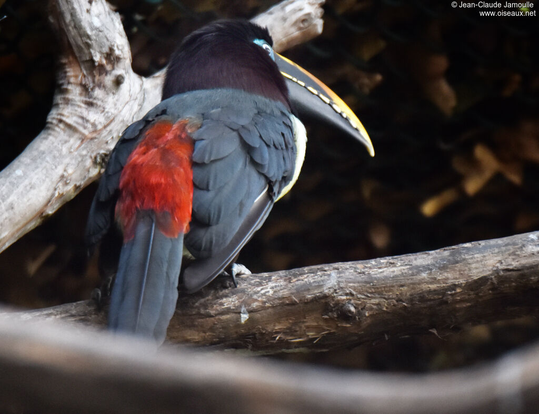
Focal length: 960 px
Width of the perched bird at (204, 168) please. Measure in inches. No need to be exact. about 4 in
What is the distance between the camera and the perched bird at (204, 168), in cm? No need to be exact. about 65 cm
